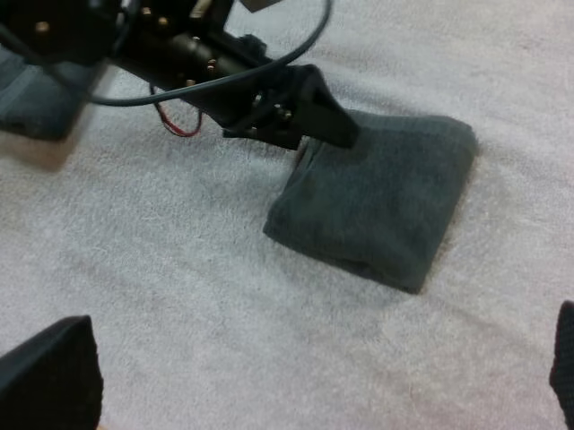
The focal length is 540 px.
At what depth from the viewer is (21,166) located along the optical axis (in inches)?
22.97

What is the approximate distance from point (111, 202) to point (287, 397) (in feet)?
0.852

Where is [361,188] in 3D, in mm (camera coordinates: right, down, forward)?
(58, -30, 462)

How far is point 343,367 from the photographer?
422mm

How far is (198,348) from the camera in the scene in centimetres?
45.4

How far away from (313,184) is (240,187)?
0.076m

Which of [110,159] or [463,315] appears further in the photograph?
[110,159]

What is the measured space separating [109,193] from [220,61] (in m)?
0.232

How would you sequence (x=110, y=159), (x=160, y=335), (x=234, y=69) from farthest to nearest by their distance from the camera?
(x=110, y=159) → (x=160, y=335) → (x=234, y=69)

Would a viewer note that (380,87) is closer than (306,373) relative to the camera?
No

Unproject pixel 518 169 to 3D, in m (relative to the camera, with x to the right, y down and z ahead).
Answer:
(0.188, -0.045, 0.458)

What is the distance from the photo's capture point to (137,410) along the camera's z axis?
17.46 inches

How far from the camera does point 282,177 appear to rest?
0.506 meters

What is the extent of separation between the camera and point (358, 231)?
0.446 meters

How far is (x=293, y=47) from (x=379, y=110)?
0.125 metres

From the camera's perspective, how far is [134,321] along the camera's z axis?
0.477m

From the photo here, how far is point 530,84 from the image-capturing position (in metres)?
0.489

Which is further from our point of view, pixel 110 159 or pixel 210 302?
pixel 110 159

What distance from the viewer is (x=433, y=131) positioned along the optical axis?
0.469 meters

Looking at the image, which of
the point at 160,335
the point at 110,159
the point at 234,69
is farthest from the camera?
the point at 110,159

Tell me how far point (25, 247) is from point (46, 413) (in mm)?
509

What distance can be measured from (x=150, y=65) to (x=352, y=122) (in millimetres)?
170

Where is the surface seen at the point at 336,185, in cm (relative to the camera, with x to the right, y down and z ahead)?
(3.7, -3.2, 46.9)
